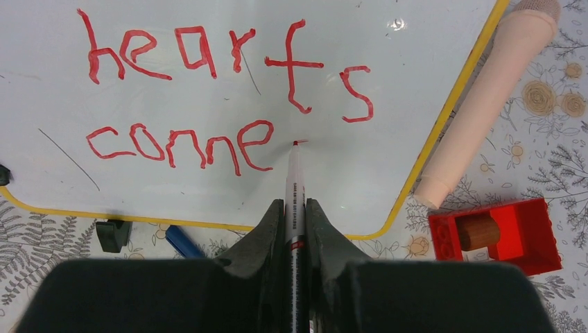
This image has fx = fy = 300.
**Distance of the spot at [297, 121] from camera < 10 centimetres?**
no

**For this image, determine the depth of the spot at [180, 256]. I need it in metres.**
Its depth is about 0.261 metres.

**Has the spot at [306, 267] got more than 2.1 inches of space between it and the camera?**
yes

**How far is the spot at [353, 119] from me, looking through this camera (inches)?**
7.2 inches from the camera.

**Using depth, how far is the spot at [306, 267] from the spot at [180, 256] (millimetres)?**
Looks like 198 millimetres.

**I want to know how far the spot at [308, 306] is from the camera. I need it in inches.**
Estimated at 3.5 inches.

